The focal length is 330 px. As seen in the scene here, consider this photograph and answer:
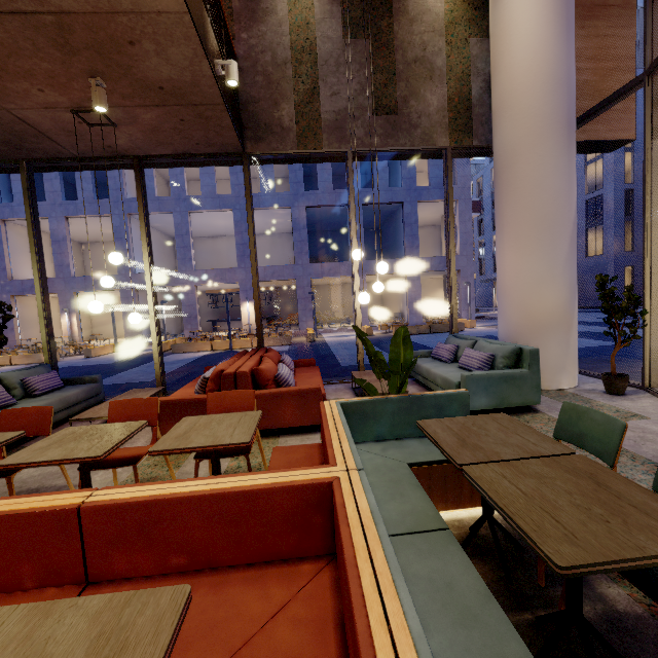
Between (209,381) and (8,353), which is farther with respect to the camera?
(8,353)

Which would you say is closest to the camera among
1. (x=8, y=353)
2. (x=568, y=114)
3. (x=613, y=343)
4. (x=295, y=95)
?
(x=568, y=114)

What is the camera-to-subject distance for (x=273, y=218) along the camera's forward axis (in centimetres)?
2555

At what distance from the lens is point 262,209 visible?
23.1m

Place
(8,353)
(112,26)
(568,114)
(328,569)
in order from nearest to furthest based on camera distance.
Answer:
(328,569) → (112,26) → (568,114) → (8,353)

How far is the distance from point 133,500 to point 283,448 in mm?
1386

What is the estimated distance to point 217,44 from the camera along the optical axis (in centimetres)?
469

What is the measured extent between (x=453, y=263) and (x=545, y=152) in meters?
2.28

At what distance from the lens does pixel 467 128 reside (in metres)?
6.54

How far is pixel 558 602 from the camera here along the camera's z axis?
168 cm

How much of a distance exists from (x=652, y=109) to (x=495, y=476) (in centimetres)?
627

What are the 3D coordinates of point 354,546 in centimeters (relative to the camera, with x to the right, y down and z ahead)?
(8, 73, 111)

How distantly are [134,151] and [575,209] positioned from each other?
762 centimetres

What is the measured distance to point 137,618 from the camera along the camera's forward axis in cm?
93

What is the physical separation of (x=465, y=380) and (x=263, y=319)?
85.7 ft

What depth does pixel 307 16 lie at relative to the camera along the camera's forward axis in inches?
243

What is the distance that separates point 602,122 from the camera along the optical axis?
6.73 m

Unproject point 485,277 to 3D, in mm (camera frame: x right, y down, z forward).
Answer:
(24111, -7984, 50594)

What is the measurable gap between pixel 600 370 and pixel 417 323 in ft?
58.5

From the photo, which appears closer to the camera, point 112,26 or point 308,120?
point 112,26

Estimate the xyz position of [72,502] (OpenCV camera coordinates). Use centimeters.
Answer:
(-116, 78, 149)

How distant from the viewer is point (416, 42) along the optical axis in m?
6.35

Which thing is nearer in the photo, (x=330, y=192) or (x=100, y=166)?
(x=100, y=166)
